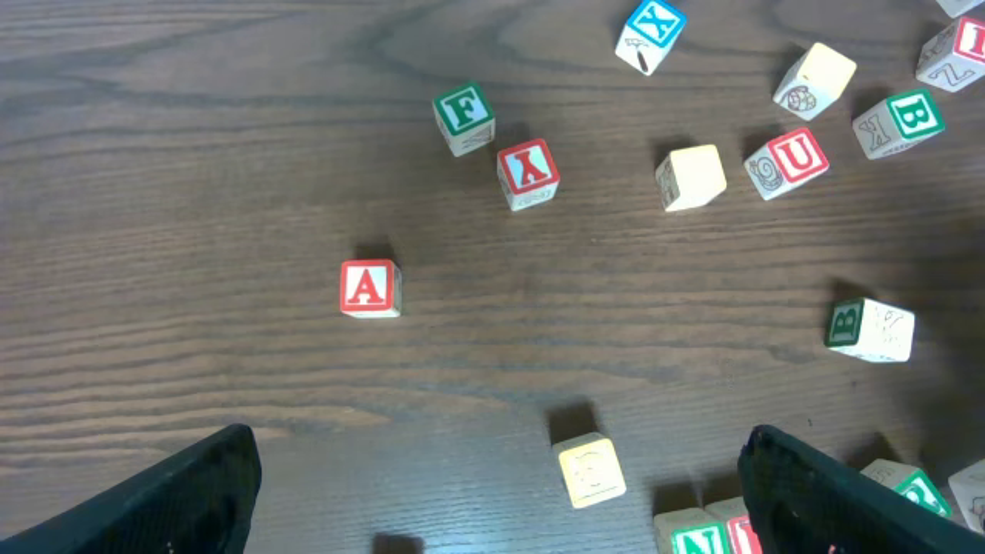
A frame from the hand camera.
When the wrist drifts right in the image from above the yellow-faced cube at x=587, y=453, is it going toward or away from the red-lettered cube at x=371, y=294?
away from
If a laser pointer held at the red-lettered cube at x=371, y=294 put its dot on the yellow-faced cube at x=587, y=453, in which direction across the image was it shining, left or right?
right
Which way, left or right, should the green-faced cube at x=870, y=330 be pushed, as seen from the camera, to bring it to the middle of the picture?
left
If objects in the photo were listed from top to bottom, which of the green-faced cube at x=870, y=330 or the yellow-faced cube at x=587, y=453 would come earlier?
the green-faced cube
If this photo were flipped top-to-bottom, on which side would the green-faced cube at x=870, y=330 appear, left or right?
right
